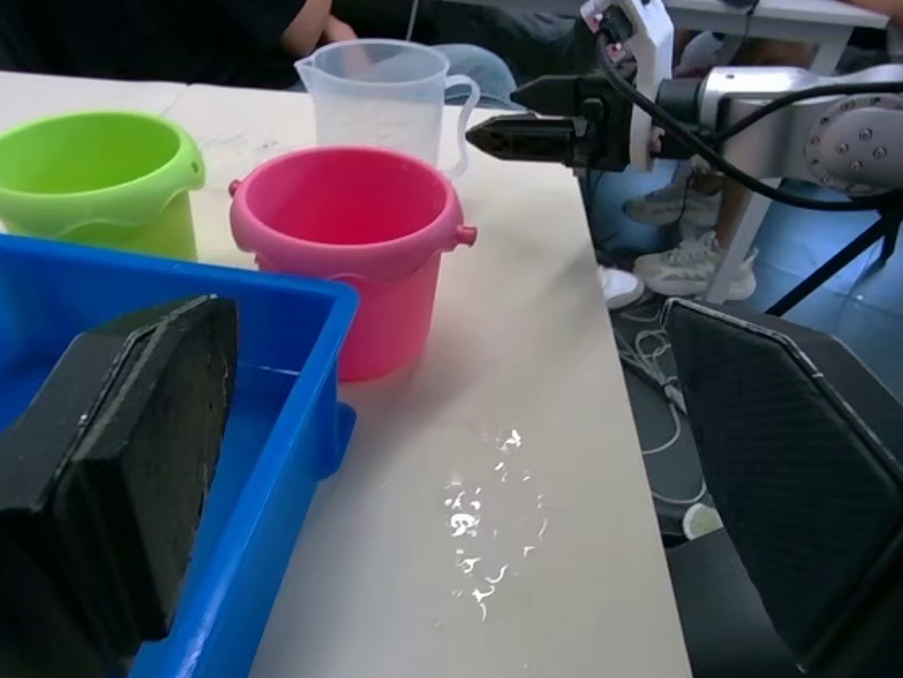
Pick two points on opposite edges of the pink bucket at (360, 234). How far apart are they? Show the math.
True size ≈ 12.0 cm
Edges: (296, 153), (430, 324)
Size in pixels = √((430 − 296)² + (324 − 153)²) = 217 px
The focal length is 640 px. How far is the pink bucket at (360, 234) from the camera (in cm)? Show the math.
Distance = focal length × true size / size in pixels = 640 × 12.0 / 217 = 35.4 cm
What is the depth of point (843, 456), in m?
0.063
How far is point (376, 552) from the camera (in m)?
0.272
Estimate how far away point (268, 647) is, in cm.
23.7
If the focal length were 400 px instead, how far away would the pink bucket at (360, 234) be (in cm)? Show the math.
Distance = focal length × true size / size in pixels = 400 × 12.0 / 217 = 22.1 cm
